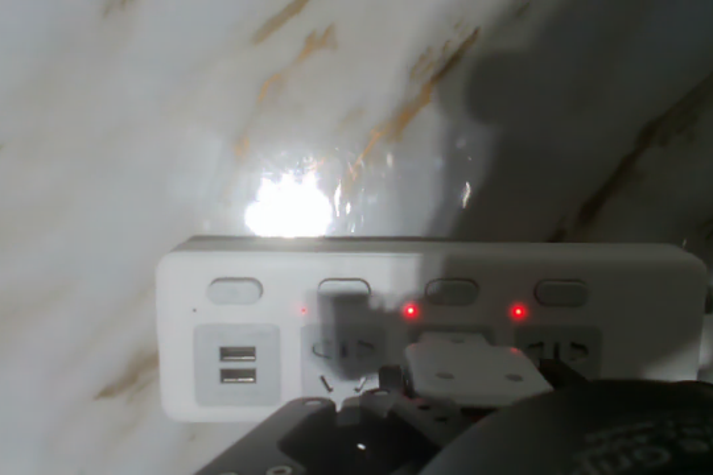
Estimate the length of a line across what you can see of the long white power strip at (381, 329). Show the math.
True span ≈ 19.8 cm
Edges: (157, 329), (700, 329)
Span in the image = 700 - 157 = 543 px
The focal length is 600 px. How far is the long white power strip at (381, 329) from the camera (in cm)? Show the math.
Depth = focal length * true span / span in the image = 600 * 19.8 / 543 = 21.9 cm
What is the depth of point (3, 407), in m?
0.27
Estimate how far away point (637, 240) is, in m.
0.26
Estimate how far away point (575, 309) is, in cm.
21.0
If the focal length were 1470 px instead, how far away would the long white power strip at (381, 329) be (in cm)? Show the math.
Depth = focal length * true span / span in the image = 1470 * 19.8 / 543 = 53.6 cm
